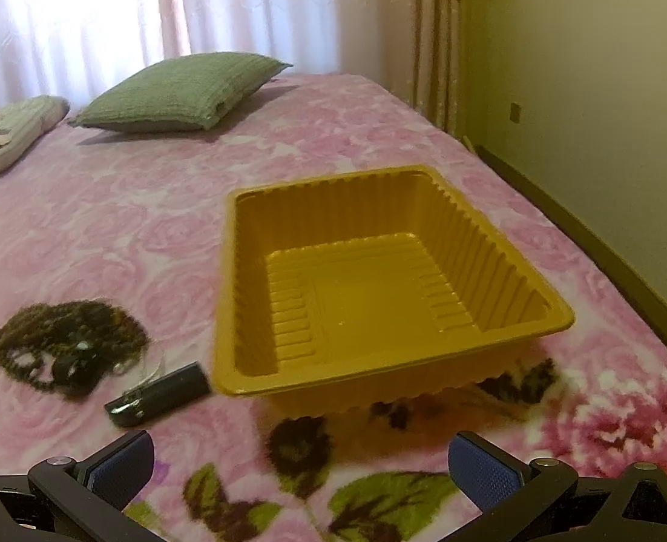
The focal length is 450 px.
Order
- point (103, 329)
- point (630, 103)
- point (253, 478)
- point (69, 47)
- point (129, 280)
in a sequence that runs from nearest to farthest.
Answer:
point (253, 478)
point (103, 329)
point (129, 280)
point (630, 103)
point (69, 47)

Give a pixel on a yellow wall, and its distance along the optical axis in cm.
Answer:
(636, 119), 111.4 cm

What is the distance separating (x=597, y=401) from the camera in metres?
0.262

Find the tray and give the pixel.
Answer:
(243,295)

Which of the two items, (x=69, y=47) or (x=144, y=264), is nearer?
(x=144, y=264)

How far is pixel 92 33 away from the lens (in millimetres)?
1546

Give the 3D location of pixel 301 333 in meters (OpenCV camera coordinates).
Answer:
(-0.024, 0.047, 0.339)

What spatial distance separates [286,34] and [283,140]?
1212 mm

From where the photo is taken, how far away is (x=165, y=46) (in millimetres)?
1613

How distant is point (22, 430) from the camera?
25.5cm

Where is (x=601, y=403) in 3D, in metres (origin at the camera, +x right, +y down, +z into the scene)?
(0.184, 0.084, 0.260)

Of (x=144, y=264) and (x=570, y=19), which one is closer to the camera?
(x=144, y=264)

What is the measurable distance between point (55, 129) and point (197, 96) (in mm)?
634

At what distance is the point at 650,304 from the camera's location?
3.811 ft

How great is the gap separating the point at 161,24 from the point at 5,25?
2.478ft

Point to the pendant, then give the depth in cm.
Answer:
(158, 395), 27.2 cm

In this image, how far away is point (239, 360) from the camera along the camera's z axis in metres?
0.242

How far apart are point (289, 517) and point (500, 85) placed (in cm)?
211.7

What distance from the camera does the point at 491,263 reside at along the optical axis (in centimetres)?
31.8

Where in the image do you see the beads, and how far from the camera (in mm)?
(61, 340), 326 mm

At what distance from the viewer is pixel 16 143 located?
35.92 inches
